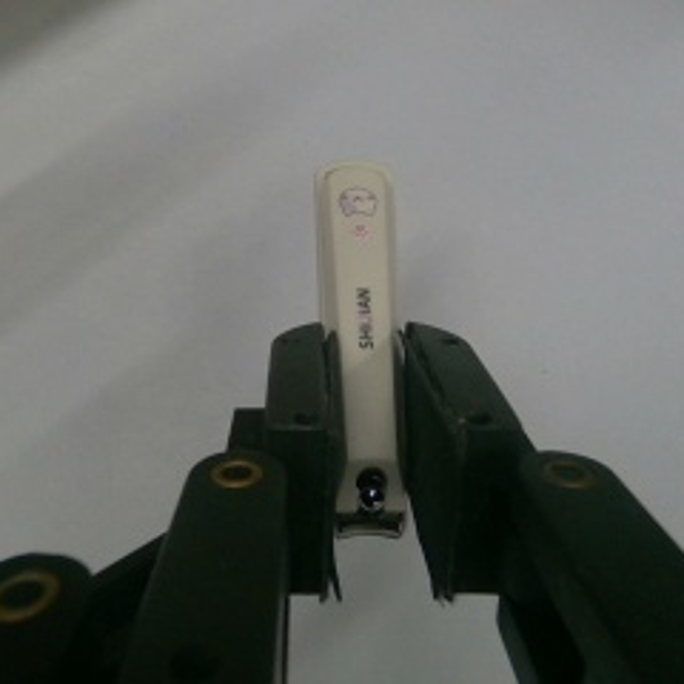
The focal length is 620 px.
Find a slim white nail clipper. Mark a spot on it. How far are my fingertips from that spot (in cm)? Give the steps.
Where the fingertips would meet: pixel (353, 383), depth ≈ 11.4 cm
Slim white nail clipper: pixel (354, 220), depth ≈ 9.8 cm
Forward = object depth - fingertip depth = 9.8 - 11.4 = -1.6 cm
Right of the fingertips ≈ -0.1 cm
Down from the fingertips ≈ -2.7 cm
Straight-line distance = √(forward² + right² + down²) = √((-1.6)² + (-0.1)² + (-2.7)²) = 3.1 cm
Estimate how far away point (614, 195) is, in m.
0.181
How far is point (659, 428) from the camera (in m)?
0.153
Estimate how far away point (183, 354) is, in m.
0.159
